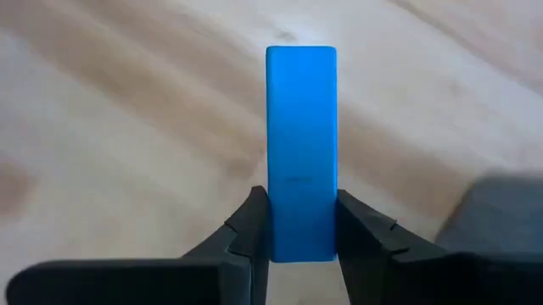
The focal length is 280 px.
| the blue bar block grasp width | 0.024 metres |
| camera range to the blue bar block | 0.093 metres |
| the blue bar block max extent | 0.074 metres |
